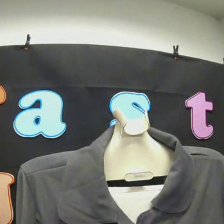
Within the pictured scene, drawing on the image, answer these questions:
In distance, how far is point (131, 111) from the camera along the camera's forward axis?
3.217ft

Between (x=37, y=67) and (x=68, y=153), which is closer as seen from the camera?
(x=68, y=153)

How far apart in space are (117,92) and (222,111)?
2.210 feet

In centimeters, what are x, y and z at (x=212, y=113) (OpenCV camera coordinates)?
(58.6, -0.8, 112.3)

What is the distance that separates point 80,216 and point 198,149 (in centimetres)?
26.2

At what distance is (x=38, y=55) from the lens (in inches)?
37.70

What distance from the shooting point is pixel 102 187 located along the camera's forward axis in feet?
0.957

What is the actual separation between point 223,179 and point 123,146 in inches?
8.20

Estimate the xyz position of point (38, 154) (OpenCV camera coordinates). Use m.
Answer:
(-0.317, 0.196, 0.826)

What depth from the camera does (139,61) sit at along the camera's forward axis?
43.46 inches

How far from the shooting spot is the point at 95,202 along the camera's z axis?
280mm

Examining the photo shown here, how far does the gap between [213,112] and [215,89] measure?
185mm

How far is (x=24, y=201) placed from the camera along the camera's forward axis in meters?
0.273

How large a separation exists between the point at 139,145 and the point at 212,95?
0.998 m

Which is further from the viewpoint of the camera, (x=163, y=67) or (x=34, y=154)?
(x=163, y=67)

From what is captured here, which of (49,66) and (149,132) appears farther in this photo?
(49,66)

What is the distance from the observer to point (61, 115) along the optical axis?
89.5cm

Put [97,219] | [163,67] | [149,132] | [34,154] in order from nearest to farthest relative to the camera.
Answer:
[97,219], [149,132], [34,154], [163,67]

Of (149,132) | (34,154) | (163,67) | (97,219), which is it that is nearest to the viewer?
(97,219)

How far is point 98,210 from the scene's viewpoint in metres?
0.275

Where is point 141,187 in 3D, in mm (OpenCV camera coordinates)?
(50, 145, 326)

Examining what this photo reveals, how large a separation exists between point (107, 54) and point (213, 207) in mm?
953

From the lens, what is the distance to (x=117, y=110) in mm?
377
